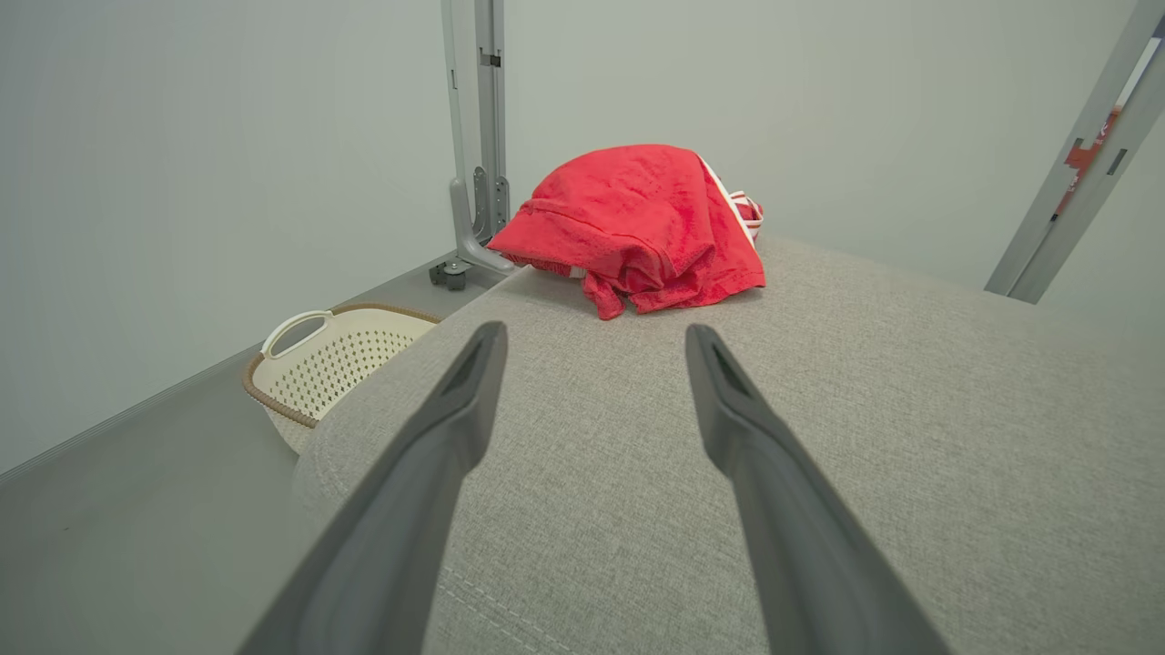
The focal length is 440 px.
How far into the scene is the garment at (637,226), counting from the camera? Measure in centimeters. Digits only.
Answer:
33.9
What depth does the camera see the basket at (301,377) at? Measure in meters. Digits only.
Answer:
0.651
